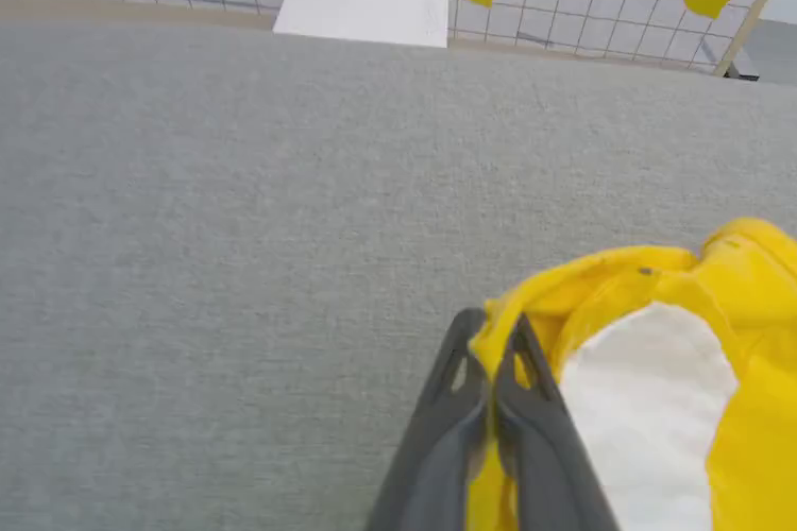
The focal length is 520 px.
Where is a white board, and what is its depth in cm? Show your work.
Position in the image: (340, 5)
Edge pixels: (284, 1), (447, 17)
Apparent size = sqrt((447 - 284)**2 + (17 - 1)**2) = 164 px
True size ~ 21.5 cm
Depth = focal length * true size / apparent size = 520 * 21.5 / 164 = 68.2 cm
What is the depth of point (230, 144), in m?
0.236
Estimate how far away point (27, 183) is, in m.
0.214
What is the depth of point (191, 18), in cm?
75.8
